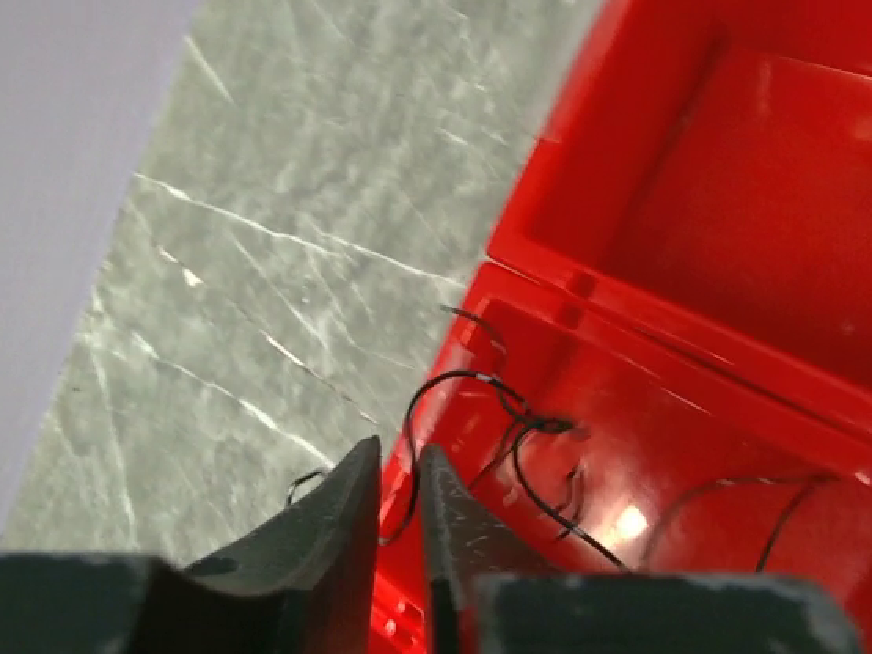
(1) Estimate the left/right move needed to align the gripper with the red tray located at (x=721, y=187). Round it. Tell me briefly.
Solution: 12 cm to the right, approximately.
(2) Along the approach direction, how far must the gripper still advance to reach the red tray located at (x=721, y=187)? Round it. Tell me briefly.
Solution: Looks like 12 cm.
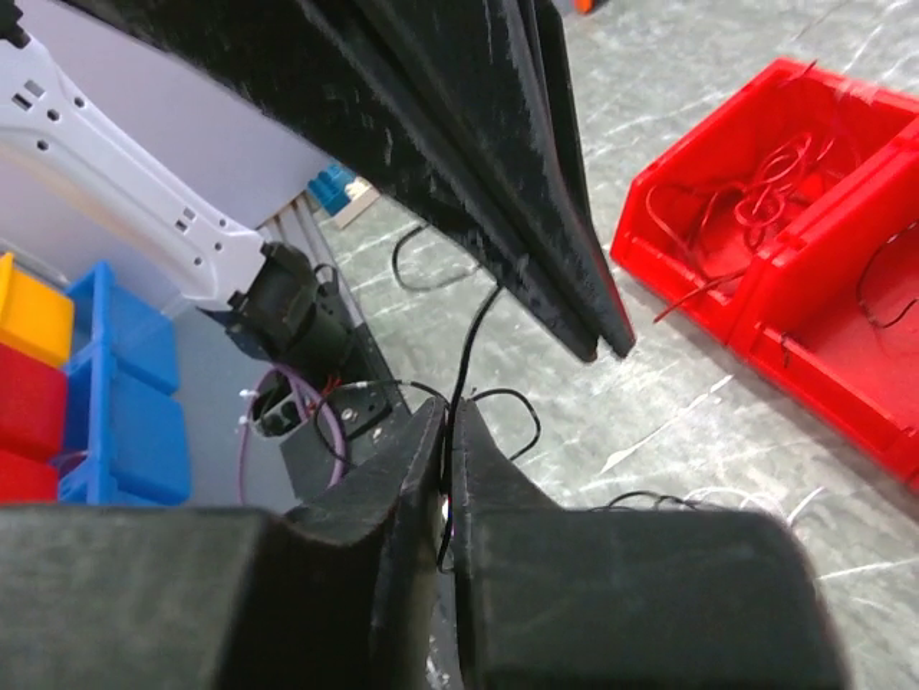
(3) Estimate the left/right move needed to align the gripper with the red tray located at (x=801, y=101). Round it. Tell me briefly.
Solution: 24 cm to the right, approximately.
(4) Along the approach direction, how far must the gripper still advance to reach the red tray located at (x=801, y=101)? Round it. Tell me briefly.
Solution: Looks like 31 cm.
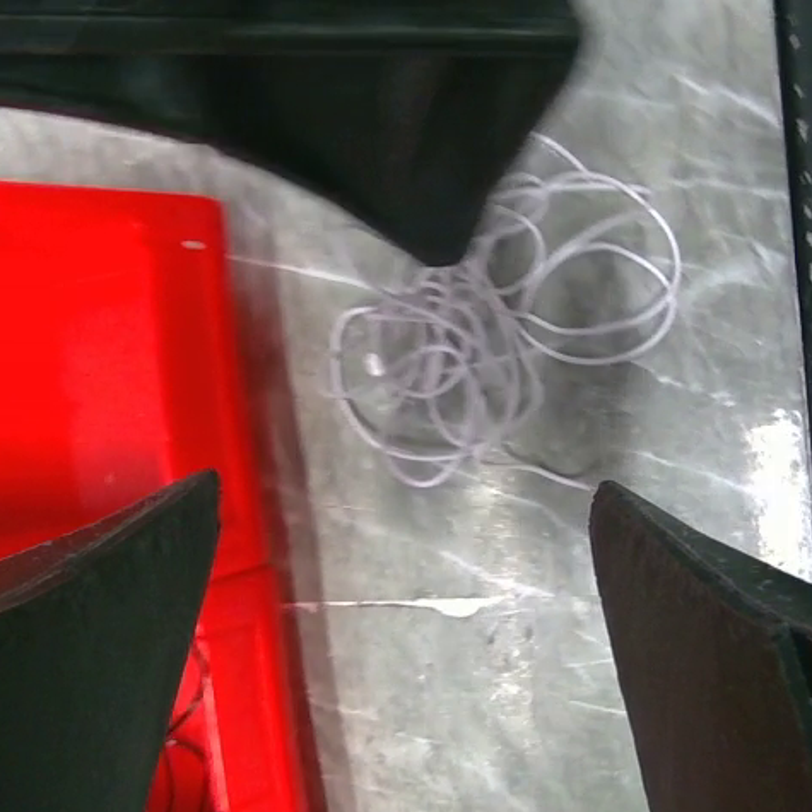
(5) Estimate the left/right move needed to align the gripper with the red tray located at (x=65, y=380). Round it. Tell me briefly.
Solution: 14 cm to the left, approximately.
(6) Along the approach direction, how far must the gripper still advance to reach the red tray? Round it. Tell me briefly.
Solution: Looks like 10 cm.
